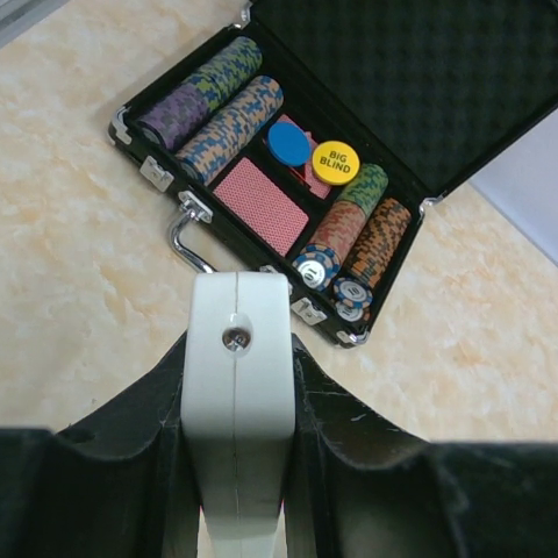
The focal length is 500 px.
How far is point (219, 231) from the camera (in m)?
0.446
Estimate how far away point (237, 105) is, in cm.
47.7
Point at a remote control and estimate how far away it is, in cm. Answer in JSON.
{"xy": [240, 302], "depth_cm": 9.7}
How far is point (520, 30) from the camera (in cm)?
47.1
